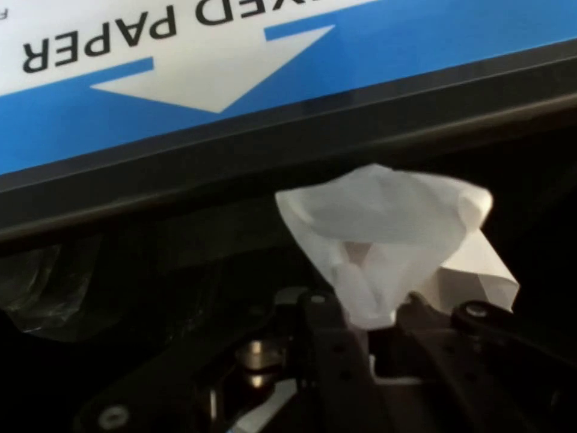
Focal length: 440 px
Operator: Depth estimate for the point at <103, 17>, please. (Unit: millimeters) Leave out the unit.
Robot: 186
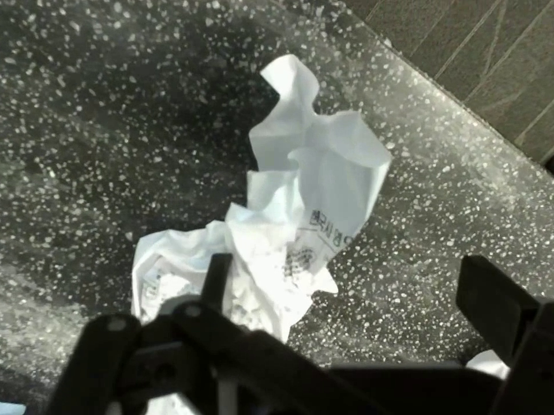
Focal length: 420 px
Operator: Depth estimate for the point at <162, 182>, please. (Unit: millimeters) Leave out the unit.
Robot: 191
